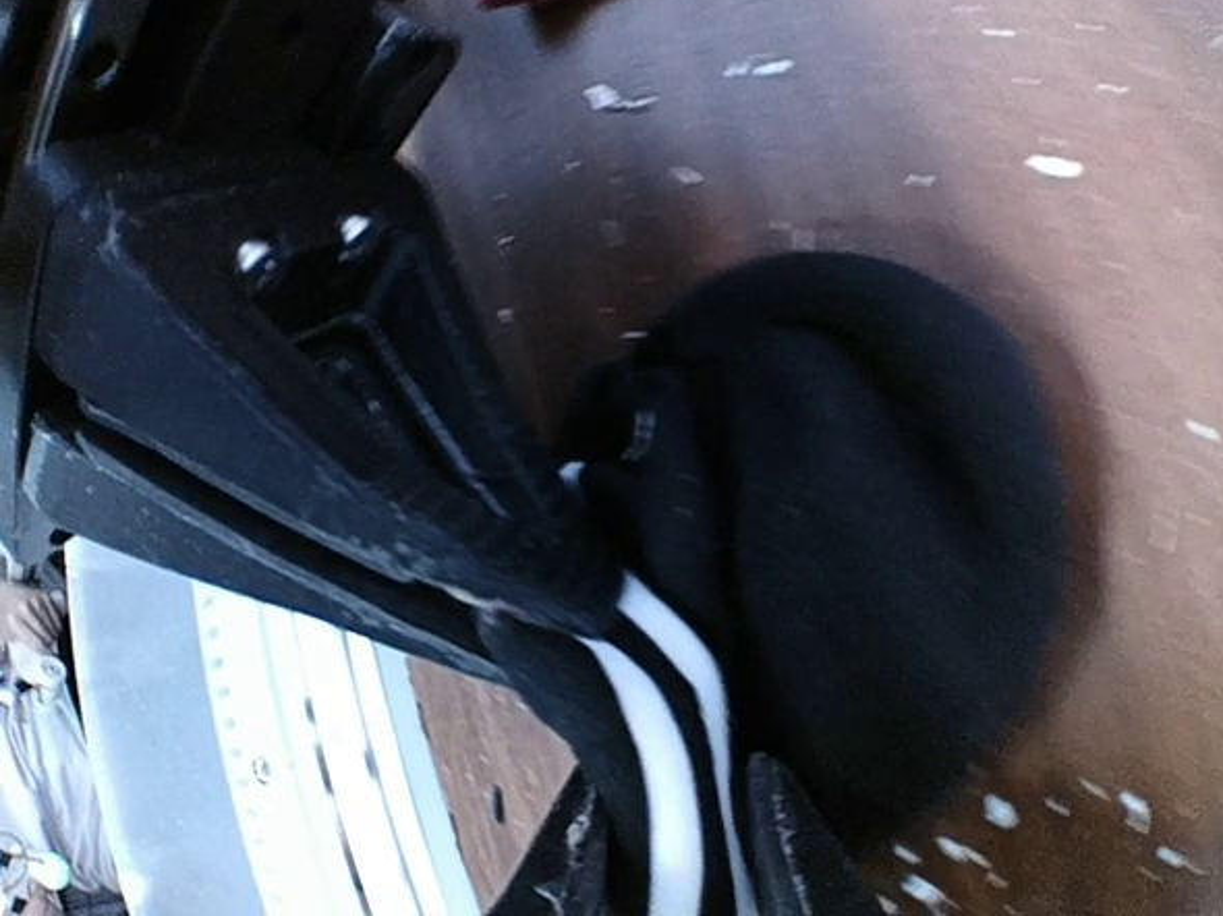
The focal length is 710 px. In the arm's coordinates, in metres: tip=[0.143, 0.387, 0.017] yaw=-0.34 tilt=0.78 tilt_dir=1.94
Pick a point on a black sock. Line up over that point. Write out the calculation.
Black sock: at (871, 523)
Where the gripper would land: (717, 774)
Gap right in the picture ≈ 0.026 m
Gap up in the picture ≈ 0.039 m
Picture right, in the arm's axes = (cos(yaw), sin(yaw)) = (cos(-0.34), sin(-0.34)) = (0.943, -0.333)
Picture up, in the arm's axes = (-sin(yaw), cos(yaw)) = (0.333, 0.943)
Move = gap right · picture right + gap up · picture up = 0.026 · (0.943, -0.333) + 0.039 · (0.333, 0.943) = (0.038, 0.028) m
Goal = tip + move = (0.143, 0.387) + (0.038, 0.028) = (0.181, 0.415) m
Distance to move = √(0.038² + 0.028²) = 0.047 m
Lined up to begin with (within 0.02 m)? 0.047 ≥ 0.02, so no
